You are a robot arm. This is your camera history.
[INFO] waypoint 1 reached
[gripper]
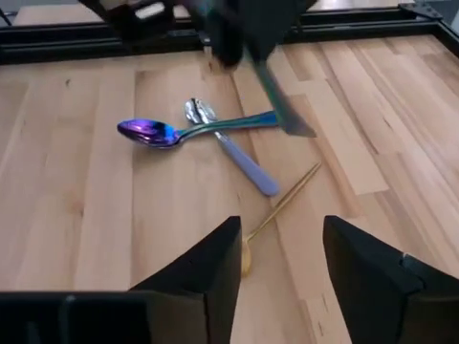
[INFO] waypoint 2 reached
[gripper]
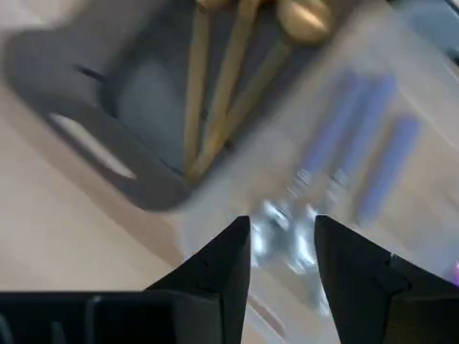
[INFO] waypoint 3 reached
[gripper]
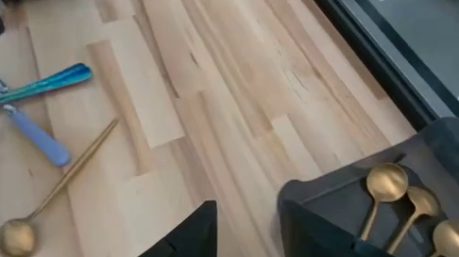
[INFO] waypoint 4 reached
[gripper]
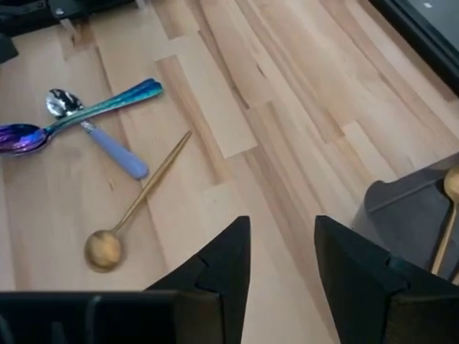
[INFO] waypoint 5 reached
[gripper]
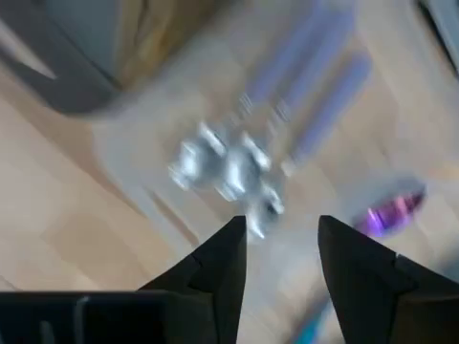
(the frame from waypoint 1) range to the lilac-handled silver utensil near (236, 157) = 0.349 m
